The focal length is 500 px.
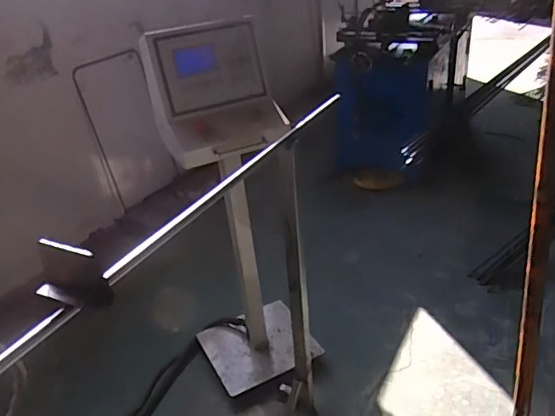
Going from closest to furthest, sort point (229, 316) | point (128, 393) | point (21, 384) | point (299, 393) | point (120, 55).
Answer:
point (21, 384) < point (299, 393) < point (128, 393) < point (229, 316) < point (120, 55)

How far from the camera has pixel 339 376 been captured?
1870mm

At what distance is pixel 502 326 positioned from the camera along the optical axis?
201.2 centimetres

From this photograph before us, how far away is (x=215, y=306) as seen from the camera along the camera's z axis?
210.2 centimetres

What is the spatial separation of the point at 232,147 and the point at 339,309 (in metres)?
1.011

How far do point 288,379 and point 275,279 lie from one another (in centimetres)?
47.8

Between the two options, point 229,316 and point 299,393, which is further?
point 229,316

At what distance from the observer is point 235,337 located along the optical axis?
2026 mm

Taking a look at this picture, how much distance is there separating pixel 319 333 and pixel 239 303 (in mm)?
356

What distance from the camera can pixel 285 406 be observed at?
172.9 centimetres

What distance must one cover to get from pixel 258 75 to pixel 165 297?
998 mm

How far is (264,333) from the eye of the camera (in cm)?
194.5

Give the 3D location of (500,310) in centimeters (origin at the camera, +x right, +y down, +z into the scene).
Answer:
(92.2, 42.3, 207.7)

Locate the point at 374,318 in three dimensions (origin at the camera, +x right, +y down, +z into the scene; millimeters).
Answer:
(417, 476, 2154)

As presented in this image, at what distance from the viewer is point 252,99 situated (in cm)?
152.6

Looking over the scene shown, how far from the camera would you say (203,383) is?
1821 mm

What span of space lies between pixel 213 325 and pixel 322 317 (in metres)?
0.459

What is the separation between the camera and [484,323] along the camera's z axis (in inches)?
81.33

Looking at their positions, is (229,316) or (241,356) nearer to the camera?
(241,356)

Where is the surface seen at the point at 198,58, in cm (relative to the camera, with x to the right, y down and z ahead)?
(-23.3, -43.9, 147.1)

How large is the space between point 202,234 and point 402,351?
0.930 m

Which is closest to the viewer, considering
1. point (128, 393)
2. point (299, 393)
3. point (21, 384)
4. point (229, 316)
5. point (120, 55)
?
point (21, 384)

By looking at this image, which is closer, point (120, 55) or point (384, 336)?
point (384, 336)
